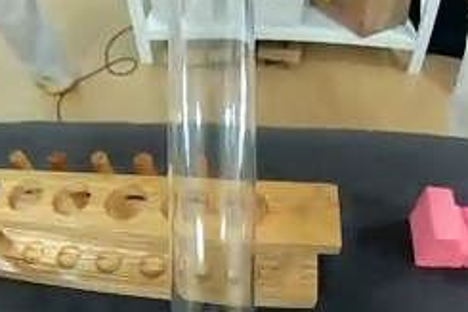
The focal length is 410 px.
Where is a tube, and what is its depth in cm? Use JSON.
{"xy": [214, 207], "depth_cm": 10.1}
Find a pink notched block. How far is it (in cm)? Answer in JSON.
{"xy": [451, 236], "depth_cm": 23.0}
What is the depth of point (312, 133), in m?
0.33
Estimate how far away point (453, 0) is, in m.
1.34
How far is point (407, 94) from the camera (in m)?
1.46
